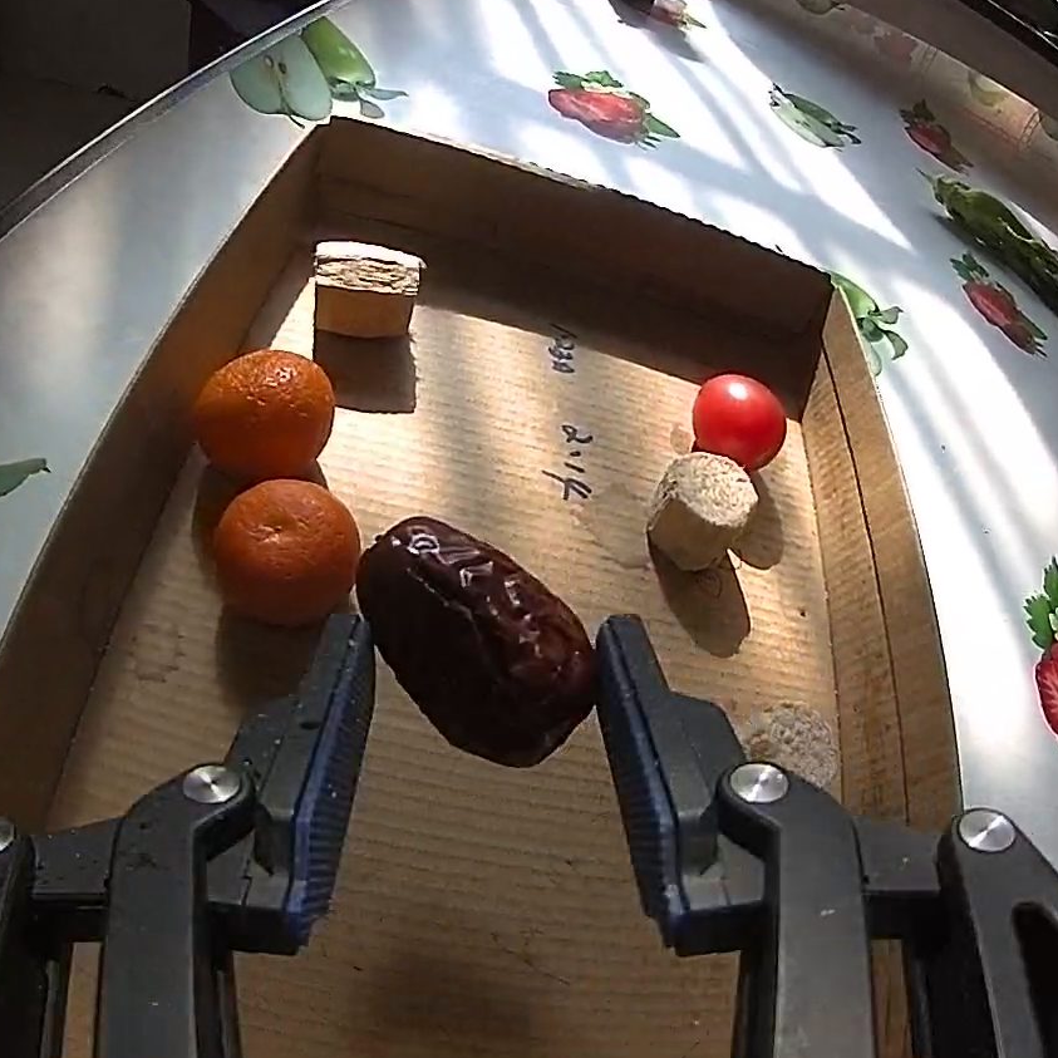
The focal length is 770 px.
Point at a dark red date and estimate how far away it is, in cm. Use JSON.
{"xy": [478, 658], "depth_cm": 11.0}
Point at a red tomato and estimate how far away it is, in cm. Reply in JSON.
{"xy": [738, 419], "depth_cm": 22.4}
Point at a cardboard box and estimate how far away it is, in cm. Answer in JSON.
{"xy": [529, 946], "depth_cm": 13.9}
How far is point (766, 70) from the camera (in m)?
0.531
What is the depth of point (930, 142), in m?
0.558
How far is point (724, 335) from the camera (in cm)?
28.5
